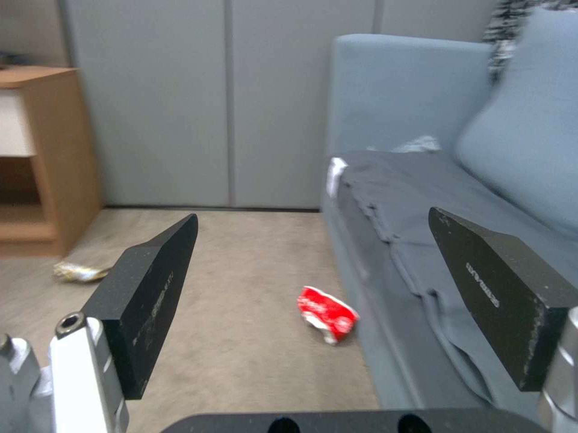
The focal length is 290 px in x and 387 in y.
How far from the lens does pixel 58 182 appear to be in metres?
0.968

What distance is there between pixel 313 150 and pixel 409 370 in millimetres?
931

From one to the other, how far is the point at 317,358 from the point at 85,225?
972mm

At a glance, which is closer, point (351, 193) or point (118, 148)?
point (351, 193)

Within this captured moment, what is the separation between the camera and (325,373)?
73.6 centimetres

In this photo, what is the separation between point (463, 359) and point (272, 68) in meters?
0.981

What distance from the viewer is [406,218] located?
61.5 centimetres

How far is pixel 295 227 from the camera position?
4.177 feet

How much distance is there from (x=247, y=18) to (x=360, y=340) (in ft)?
2.884

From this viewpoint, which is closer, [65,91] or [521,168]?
[521,168]

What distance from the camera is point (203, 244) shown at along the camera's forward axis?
1127mm

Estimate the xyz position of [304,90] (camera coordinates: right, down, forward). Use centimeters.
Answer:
(5.6, -36.8, 115.8)

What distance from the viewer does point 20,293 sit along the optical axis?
2.805 feet

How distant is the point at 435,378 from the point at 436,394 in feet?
0.048

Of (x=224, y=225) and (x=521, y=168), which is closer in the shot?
(x=521, y=168)

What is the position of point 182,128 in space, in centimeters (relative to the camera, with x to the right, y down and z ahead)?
(-44.3, -26.3, 118.8)

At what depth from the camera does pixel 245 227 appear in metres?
1.250

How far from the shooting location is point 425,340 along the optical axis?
1.341 ft

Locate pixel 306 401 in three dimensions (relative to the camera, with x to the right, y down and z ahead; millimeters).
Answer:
(35, 324, 671)

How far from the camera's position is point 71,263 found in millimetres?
989

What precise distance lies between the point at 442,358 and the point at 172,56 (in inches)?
43.36
